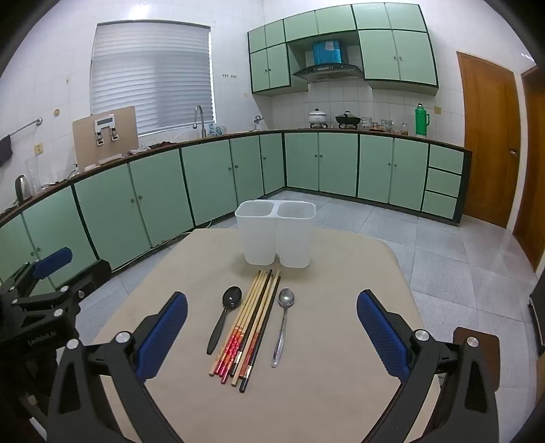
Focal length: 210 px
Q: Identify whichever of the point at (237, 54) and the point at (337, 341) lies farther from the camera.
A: the point at (237, 54)
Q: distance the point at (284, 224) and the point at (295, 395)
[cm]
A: 26.3 centimeters
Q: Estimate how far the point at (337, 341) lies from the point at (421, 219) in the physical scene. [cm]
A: 191.0 centimeters
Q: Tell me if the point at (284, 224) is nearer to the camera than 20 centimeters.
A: nope
